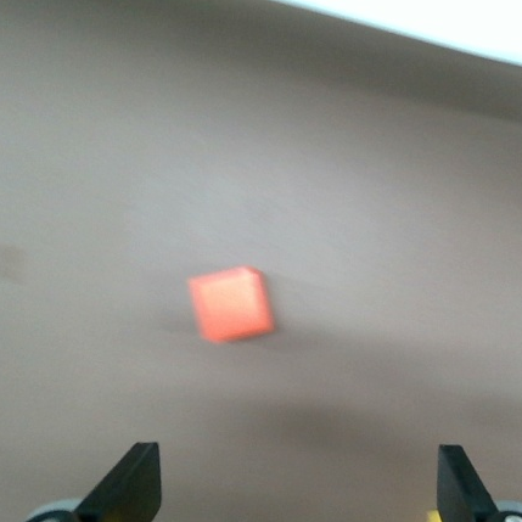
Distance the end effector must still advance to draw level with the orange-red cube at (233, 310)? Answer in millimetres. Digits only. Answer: 209
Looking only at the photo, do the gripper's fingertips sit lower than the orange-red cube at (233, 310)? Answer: yes
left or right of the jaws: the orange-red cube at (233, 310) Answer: left
